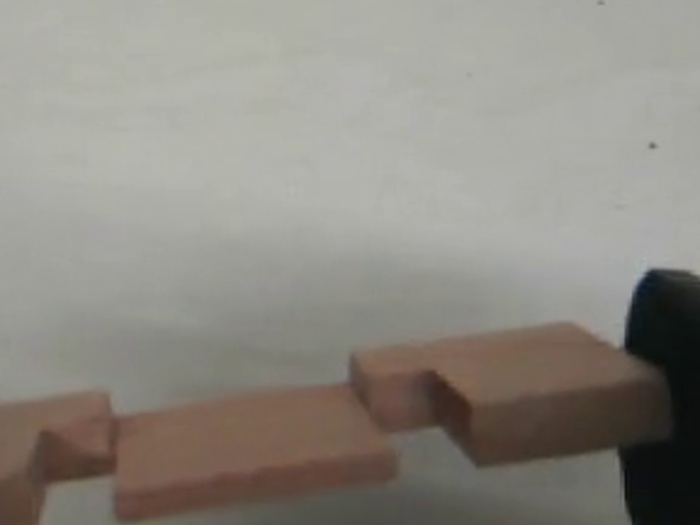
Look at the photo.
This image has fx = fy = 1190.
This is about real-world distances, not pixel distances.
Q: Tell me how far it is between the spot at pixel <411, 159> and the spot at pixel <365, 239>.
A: 0.6 inches.
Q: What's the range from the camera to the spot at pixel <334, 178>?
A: 8.4 inches.
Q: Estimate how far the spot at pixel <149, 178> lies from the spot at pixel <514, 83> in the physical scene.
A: 2.6 inches.
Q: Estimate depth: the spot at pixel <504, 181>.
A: 8.3 inches.
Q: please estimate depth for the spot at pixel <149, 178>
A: 8.4 inches.
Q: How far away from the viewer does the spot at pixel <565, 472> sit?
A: 8.3 inches.
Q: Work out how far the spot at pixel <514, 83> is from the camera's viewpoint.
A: 8.3 inches.
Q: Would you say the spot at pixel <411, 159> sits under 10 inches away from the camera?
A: Yes.
